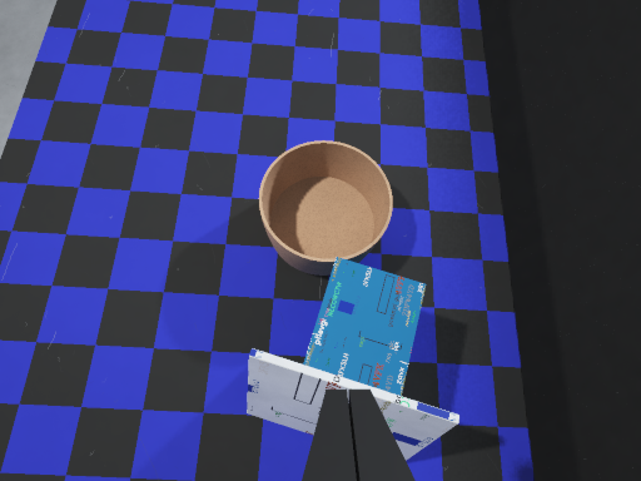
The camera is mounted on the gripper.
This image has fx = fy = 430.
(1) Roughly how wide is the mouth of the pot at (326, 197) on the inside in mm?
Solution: 126 mm.
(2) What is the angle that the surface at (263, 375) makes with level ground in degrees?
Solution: 72°.
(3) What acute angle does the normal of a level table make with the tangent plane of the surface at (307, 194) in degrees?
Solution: 90°.
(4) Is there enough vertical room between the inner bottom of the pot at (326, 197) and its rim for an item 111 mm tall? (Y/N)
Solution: N.
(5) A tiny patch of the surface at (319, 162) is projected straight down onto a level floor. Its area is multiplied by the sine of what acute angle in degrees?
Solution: 5°.
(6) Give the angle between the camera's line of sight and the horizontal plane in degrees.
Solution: 69°.
